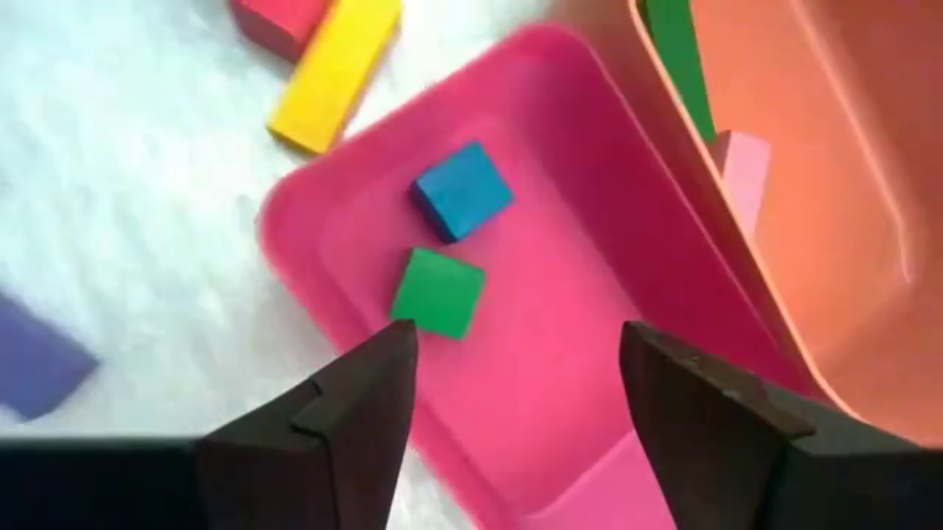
To set a cup down right next to the orange bin located at (822, 66), which side of the image should it go on, left or right?
[A] right [B] left
A
In an unaltered print of this photo, which half, right or left, should you tell a friend to check for the part of the orange bin located at (822, 66)?
[A] right [B] left
A
